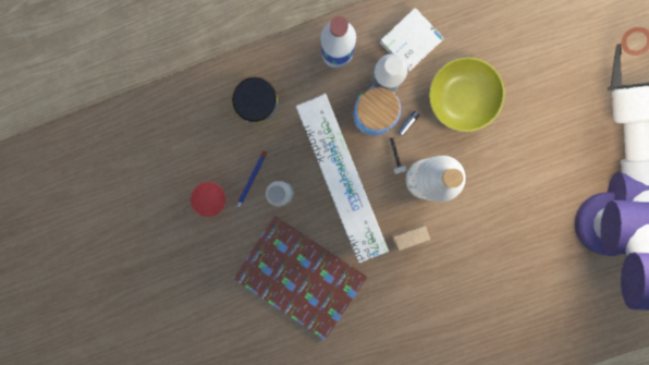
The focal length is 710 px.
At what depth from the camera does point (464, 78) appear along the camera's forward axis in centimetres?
138.1

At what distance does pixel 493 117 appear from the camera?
4.428 ft

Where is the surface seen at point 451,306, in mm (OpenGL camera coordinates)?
(243, -239, -1385)

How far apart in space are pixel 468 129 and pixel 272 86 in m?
0.372

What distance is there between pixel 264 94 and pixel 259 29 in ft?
2.427

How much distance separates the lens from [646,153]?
130.1 cm

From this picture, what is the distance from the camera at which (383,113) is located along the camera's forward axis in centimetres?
127.2

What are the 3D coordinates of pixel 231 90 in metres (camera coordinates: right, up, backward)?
(-0.181, 0.177, -1.387)

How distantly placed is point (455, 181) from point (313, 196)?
0.373 m

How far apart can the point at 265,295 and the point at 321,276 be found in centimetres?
11.6

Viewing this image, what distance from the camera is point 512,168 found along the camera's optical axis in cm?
138.5

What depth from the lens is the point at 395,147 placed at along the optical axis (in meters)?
1.371

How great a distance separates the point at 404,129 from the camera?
1.371 meters

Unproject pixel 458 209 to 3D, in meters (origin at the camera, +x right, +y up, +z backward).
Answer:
(0.255, -0.053, -1.385)

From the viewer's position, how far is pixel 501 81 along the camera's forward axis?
134.8 centimetres

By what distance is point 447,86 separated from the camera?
1381 mm
